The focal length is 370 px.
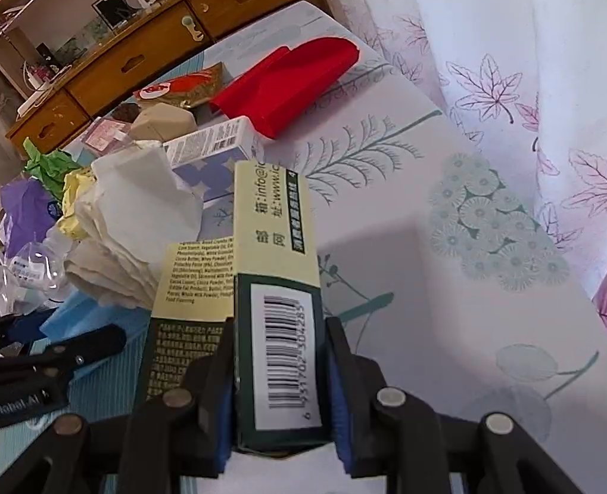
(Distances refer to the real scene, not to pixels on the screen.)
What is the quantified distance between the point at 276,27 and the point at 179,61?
2.226ft

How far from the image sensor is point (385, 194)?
7.50 inches

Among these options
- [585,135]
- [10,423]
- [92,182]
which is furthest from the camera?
[92,182]

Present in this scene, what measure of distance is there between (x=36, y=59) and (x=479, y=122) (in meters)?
1.675

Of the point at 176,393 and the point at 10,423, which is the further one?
the point at 10,423

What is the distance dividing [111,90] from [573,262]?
123.2 centimetres

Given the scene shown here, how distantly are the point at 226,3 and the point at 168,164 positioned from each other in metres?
0.925

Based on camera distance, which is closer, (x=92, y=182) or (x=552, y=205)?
(x=92, y=182)

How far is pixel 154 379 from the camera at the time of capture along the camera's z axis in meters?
0.132

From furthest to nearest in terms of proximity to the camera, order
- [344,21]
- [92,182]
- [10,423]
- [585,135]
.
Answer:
[344,21]
[92,182]
[585,135]
[10,423]

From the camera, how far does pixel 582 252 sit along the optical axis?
1.011 feet

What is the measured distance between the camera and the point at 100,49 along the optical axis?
86.3 cm

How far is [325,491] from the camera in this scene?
0.118 meters

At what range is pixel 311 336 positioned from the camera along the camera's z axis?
102mm

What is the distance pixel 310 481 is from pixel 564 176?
1.005ft

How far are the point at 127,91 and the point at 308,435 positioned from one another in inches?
46.93

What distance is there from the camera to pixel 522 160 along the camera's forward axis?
1.377 ft

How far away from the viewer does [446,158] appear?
187 mm

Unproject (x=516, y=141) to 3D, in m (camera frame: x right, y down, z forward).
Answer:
(0.280, -0.134, 0.403)

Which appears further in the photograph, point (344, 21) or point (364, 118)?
point (344, 21)

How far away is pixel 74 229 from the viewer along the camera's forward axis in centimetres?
25.0

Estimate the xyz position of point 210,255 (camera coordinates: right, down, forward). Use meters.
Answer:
(-0.041, 0.004, 0.156)

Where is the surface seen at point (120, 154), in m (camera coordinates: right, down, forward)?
(-0.105, -0.053, 0.186)
